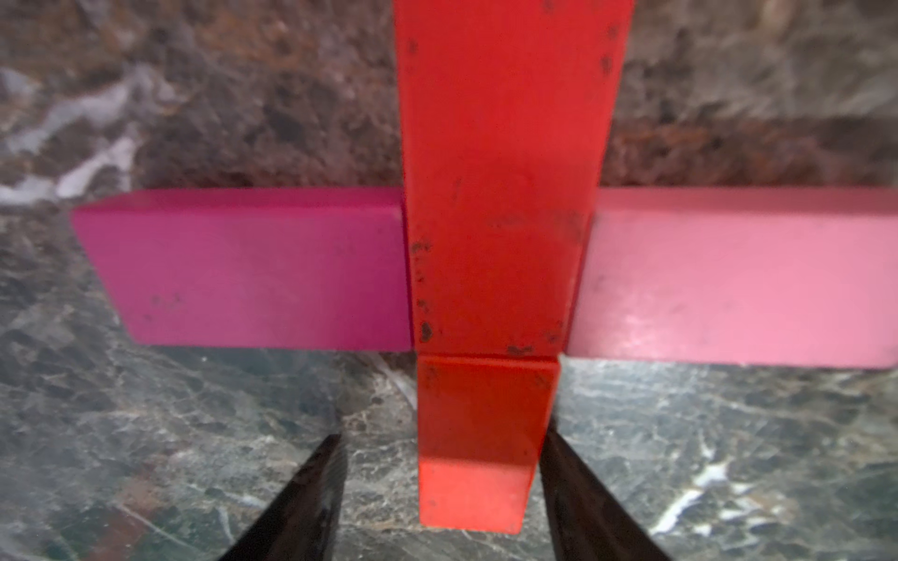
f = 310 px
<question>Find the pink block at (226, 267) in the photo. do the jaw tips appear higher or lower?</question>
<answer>In the photo, the jaw tips appear lower than the pink block at (226, 267).</answer>
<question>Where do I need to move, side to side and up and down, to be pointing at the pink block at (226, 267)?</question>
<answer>Move 40 mm left and 63 mm up.</answer>
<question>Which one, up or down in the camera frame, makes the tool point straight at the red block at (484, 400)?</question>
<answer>Shift up, then it points at the red block at (484, 400).</answer>
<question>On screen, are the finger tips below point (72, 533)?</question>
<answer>No.</answer>
